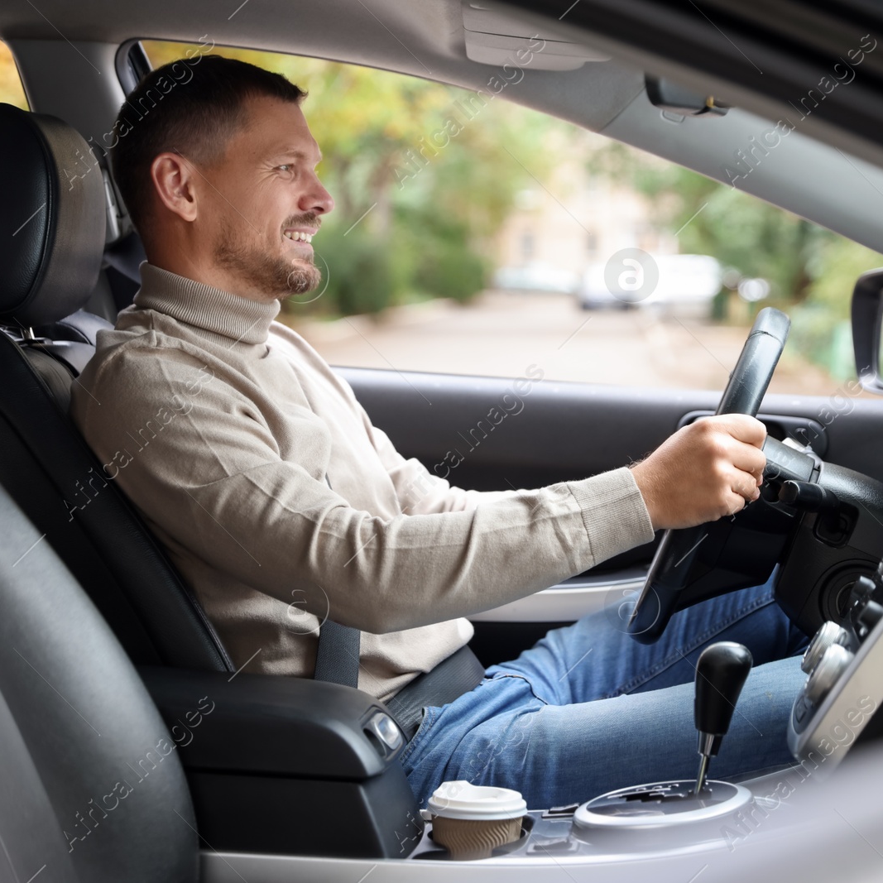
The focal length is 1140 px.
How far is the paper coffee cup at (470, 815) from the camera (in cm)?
123.4
